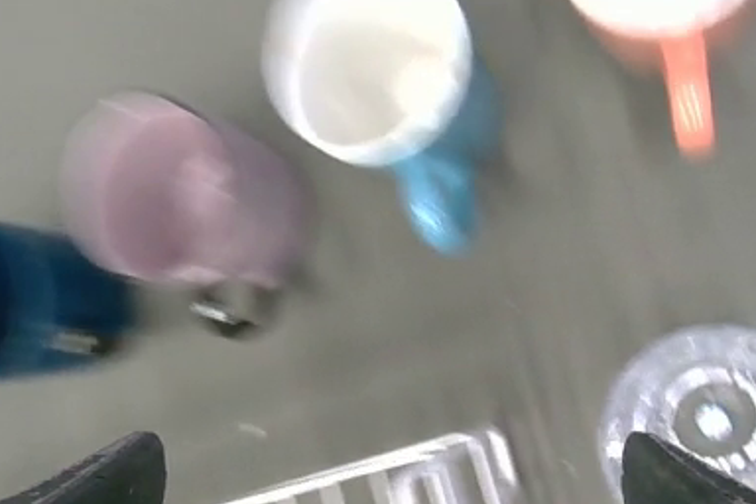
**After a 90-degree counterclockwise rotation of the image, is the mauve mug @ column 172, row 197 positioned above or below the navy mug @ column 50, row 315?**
Above

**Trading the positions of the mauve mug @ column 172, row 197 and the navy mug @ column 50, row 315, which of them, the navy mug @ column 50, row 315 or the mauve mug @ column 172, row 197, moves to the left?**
The mauve mug

